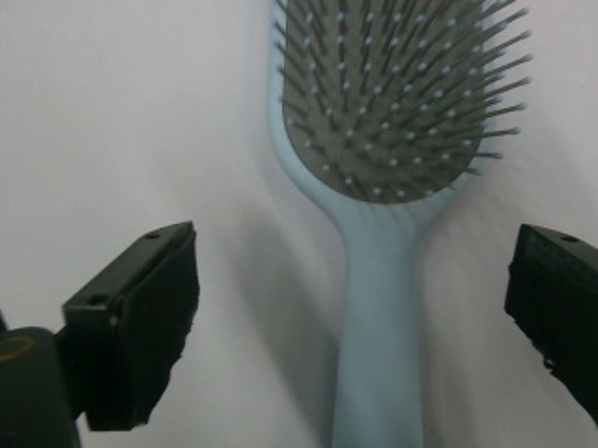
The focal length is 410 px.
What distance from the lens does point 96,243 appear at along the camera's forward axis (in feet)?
0.460

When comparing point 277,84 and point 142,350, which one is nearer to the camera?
point 142,350

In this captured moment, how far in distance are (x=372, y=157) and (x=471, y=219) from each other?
0.048 m

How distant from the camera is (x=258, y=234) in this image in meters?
0.140

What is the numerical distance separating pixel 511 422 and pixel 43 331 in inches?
5.57

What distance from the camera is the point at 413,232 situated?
123 mm

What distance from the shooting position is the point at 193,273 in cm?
9.3

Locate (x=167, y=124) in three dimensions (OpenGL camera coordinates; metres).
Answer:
(-0.046, 0.035, -0.143)

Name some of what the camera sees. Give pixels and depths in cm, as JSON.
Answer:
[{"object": "handle", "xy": [380, 308], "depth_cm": 12.4}]

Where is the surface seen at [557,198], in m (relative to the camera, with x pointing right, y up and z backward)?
(0.091, 0.009, -0.140)

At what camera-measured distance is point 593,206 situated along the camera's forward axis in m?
0.139

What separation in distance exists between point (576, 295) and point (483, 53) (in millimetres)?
76

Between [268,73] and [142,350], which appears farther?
[268,73]

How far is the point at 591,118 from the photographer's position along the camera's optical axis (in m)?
0.142

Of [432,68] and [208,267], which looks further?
[208,267]

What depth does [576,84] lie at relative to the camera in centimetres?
14.2

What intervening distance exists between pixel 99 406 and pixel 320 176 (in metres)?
0.078

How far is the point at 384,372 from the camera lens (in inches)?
4.86
